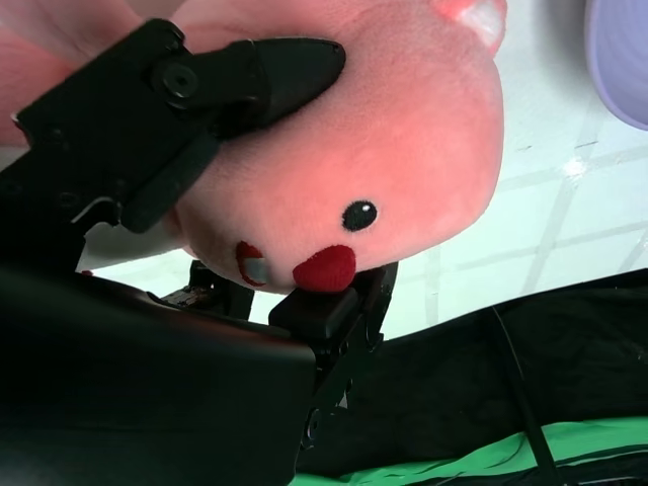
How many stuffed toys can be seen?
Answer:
One
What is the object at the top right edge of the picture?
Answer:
It is part of a smooth, rounded, light purple container.
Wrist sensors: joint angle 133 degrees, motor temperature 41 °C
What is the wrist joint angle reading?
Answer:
133 degrees
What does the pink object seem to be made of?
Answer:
Soft plush fabric
which one closer to camera, the point at (144, 89) or the doll at (404, 151)?
Answer:
the point at (144, 89)
